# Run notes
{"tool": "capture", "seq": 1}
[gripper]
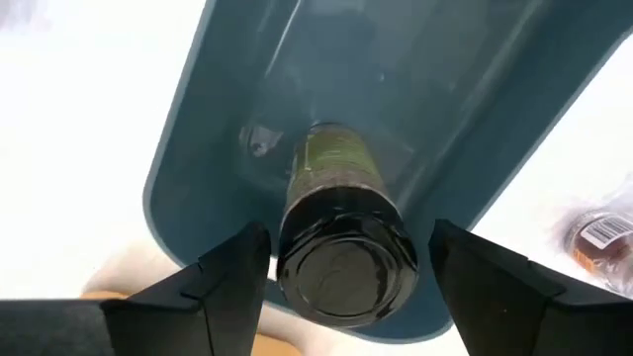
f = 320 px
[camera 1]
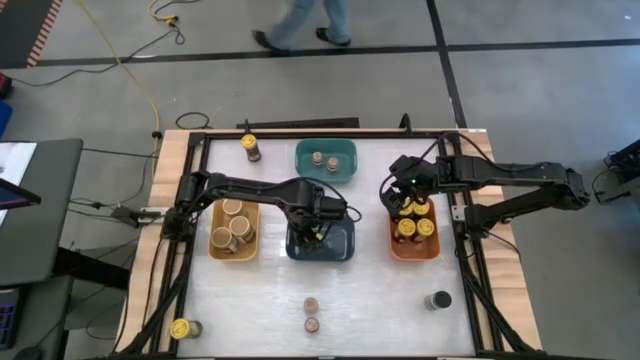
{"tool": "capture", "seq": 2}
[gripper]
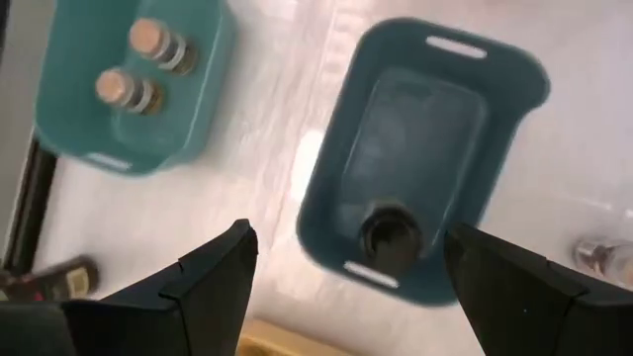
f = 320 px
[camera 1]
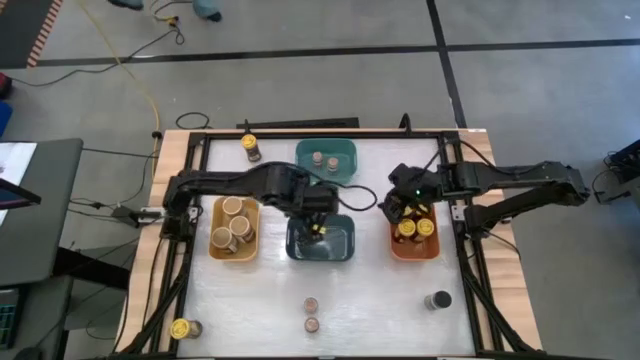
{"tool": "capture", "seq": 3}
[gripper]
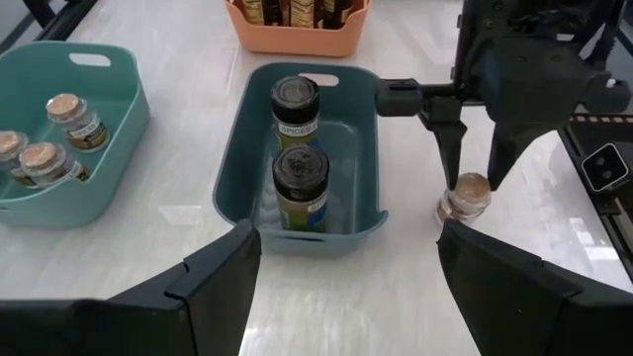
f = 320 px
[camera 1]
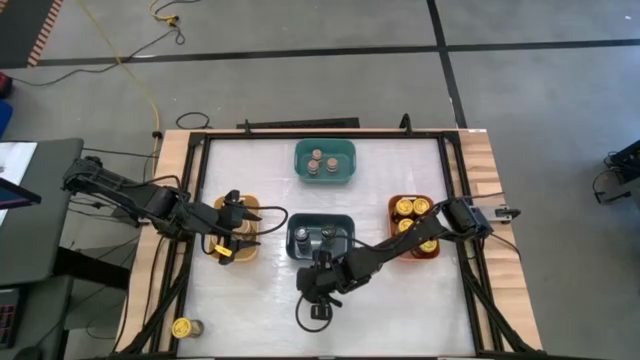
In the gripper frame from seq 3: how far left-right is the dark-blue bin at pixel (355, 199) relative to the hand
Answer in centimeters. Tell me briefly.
Maybe 2.8 centimetres right.
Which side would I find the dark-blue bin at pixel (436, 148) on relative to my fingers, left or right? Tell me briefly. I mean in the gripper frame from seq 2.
The dark-blue bin at pixel (436, 148)? right.
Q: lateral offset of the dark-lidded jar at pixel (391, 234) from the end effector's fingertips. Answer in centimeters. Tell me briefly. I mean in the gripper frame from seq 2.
Should be 3.8 centimetres right.
